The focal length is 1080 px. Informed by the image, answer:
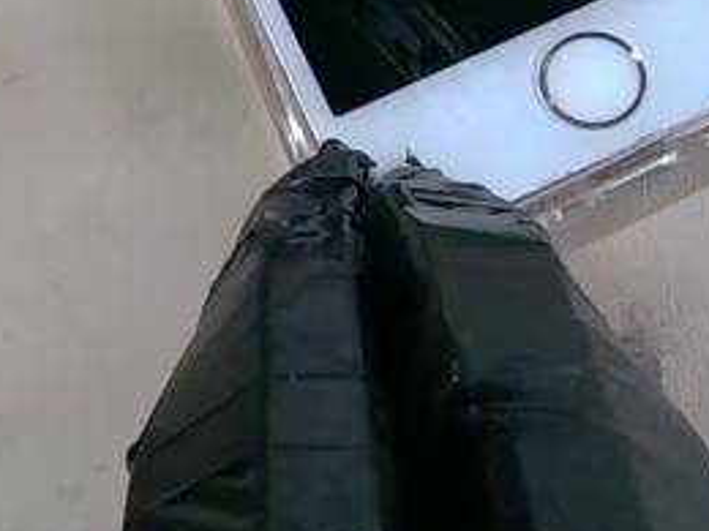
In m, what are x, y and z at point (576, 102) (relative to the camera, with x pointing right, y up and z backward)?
(0.022, 0.016, -0.108)

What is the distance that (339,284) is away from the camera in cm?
7.3

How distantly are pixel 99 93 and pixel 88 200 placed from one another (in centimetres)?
1.2

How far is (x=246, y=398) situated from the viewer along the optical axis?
2.53 inches

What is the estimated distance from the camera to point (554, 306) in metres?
0.073

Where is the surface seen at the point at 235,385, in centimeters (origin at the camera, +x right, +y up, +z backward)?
(-0.7, -0.7, -6.6)

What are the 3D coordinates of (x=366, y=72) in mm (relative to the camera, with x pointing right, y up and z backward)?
(1, 20, -110)

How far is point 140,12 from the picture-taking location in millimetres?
117

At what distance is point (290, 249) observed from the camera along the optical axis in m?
0.079

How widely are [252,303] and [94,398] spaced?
0.141 ft

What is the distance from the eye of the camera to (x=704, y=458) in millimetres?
68

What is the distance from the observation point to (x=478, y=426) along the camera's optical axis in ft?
0.209

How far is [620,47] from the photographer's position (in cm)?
10.9

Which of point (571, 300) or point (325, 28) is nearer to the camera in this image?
point (571, 300)

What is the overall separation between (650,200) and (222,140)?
0.143 ft

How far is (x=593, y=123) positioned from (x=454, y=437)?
5.2 centimetres

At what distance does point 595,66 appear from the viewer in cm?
10.9

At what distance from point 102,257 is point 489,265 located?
50 millimetres

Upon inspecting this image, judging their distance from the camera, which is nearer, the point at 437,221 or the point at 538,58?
the point at 437,221

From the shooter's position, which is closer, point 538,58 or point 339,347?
point 339,347
